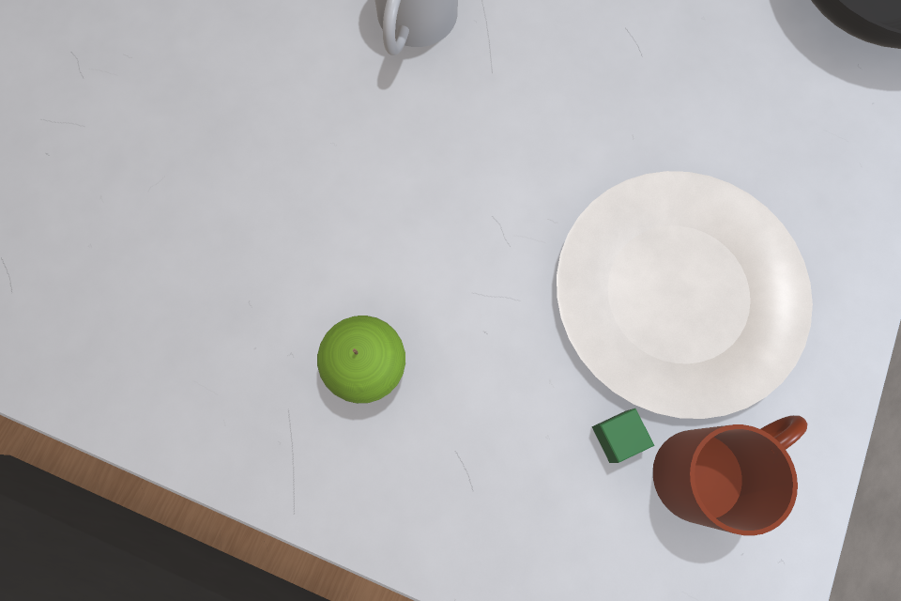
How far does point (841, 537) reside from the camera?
48.3 cm

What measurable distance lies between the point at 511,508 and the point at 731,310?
0.232 meters

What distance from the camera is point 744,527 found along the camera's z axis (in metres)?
0.426

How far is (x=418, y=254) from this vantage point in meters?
0.532

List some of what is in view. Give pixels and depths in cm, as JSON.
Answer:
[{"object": "block", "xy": [622, 436], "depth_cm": 47.1}, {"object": "mug", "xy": [730, 475], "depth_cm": 48.9}]

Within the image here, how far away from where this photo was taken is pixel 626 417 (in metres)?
0.474

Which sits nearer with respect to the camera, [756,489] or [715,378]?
[756,489]

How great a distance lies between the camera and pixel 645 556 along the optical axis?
0.479 m

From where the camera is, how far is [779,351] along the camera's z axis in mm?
502

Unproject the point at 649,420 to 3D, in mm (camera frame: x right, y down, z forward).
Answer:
(153, 92, 502)

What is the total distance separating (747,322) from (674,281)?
0.211 feet

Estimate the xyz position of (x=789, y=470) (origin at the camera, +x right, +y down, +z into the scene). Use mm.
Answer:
(217, 108, 420)

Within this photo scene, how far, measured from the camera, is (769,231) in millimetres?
524

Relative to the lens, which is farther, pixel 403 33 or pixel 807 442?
pixel 403 33

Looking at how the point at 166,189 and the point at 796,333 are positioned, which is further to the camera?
the point at 166,189

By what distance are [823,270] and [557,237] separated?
0.217 meters

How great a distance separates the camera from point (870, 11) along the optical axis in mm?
584

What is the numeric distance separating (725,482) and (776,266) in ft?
0.570
